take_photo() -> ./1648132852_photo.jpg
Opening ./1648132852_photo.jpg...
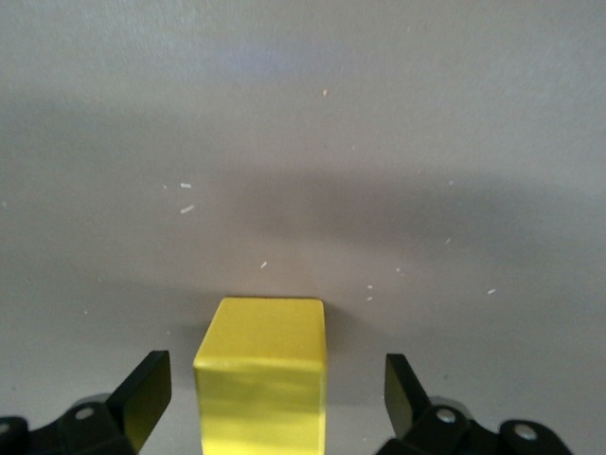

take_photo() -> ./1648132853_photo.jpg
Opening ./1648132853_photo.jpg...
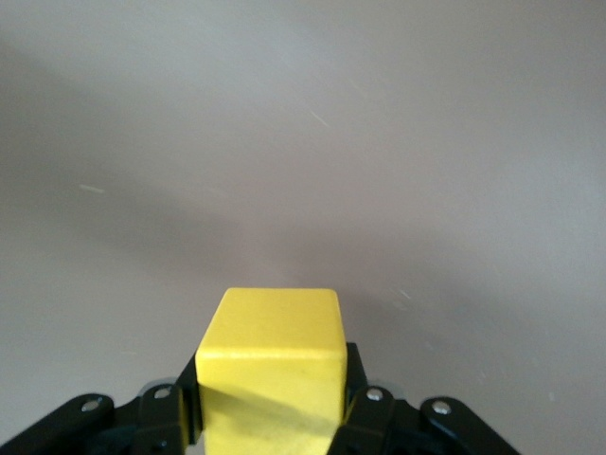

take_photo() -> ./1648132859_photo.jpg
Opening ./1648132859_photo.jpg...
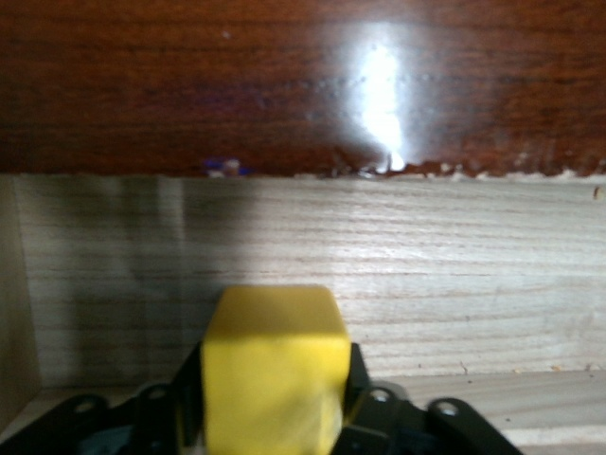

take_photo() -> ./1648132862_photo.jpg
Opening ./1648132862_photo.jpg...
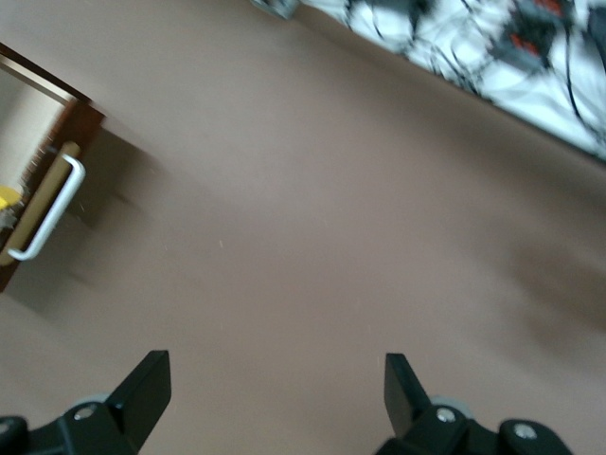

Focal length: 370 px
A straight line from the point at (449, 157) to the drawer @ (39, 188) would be 658 millimetres long.
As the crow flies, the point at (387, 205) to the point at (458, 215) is 126 millimetres.
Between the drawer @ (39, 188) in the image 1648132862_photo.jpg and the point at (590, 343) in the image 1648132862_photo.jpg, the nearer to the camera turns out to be the drawer @ (39, 188) in the image 1648132862_photo.jpg.
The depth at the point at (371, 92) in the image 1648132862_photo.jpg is 659 millimetres.
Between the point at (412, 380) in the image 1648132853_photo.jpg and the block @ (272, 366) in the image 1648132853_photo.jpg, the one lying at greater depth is the point at (412, 380) in the image 1648132853_photo.jpg.
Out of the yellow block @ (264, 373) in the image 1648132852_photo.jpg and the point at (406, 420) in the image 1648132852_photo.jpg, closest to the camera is the point at (406, 420) in the image 1648132852_photo.jpg.
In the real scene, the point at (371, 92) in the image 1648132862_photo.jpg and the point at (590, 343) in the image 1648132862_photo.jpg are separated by 571 millimetres, point to point.
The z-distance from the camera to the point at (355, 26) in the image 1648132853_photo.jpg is 250 millimetres.
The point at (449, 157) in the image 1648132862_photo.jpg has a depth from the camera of 643 millimetres.
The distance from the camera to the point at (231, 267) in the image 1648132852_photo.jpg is 174 millimetres.
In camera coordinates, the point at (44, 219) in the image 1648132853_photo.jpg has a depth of 300 millimetres.
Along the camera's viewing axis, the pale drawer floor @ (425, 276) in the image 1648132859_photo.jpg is 174 millimetres out.
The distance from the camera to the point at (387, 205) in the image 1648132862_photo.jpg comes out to 647 millimetres.
